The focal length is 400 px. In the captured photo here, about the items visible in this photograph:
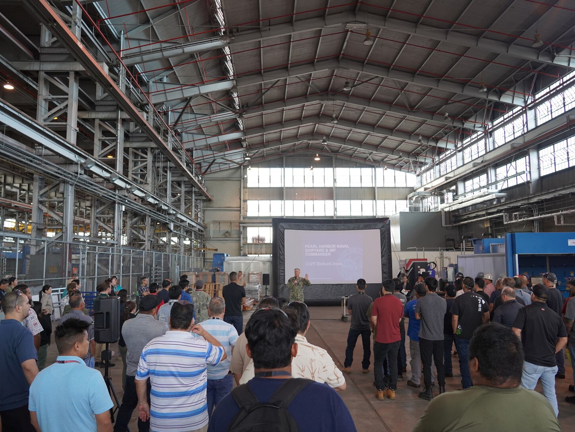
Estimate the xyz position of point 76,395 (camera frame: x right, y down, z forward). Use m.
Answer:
(-1.14, 0.97, 2.15)

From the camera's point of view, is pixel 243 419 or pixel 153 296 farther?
pixel 153 296

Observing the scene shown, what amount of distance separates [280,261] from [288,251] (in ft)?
1.59

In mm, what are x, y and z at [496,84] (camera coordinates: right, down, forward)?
(9944, -6253, 19149)

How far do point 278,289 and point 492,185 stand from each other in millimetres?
14345

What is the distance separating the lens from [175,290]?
588 cm

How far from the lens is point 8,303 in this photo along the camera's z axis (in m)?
3.01

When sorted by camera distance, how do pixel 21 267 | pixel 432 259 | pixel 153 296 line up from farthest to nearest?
pixel 432 259 > pixel 21 267 > pixel 153 296

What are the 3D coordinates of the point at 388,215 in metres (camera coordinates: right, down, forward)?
(7.91, -0.01, 31.43)

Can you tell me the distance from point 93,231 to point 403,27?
1368 centimetres

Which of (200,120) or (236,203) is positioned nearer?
(200,120)

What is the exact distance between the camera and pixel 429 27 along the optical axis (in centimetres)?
1509

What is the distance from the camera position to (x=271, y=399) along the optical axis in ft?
4.43

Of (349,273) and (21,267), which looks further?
(349,273)

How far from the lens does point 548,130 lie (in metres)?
17.3

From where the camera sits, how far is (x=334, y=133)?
92.7 ft

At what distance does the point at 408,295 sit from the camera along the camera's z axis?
13855mm

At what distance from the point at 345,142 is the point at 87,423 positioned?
92.3ft

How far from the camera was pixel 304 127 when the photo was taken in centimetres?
2706

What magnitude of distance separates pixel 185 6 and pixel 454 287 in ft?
38.0

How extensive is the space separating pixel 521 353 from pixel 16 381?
3.23 metres

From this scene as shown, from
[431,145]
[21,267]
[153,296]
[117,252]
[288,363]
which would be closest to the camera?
[288,363]

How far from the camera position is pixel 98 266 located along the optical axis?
514 inches
